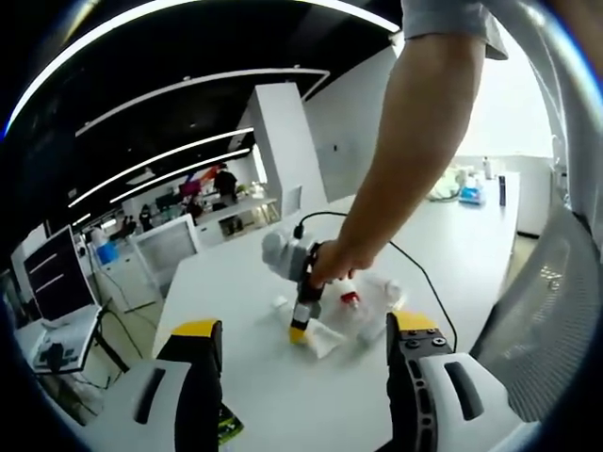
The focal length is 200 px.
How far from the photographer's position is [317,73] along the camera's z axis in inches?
108.74

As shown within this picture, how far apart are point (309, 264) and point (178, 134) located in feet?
15.707

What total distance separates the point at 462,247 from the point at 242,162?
6.035m

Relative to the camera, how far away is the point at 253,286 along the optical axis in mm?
555

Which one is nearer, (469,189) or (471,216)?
(471,216)

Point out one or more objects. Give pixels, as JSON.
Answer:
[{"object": "monitor", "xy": [57, 273]}, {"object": "mesh chair", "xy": [556, 311]}, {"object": "black cable", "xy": [431, 286]}]

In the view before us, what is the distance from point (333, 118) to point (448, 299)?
3.725 m

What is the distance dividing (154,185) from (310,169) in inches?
193.28

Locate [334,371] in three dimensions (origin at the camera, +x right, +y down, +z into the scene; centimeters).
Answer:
(4.4, 21.9, 24.0)

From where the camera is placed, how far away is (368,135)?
9.231ft

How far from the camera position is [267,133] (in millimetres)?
2803

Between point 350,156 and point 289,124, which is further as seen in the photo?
point 350,156

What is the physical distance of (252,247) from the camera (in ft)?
3.000

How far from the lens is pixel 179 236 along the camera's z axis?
1.049m

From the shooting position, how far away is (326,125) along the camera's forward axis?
139.78 inches

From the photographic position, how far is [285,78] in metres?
2.768

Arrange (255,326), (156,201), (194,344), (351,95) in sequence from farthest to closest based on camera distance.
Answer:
(156,201) > (351,95) > (255,326) > (194,344)

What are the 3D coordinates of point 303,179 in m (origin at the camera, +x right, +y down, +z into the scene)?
(-0.026, -0.747, 3.164)
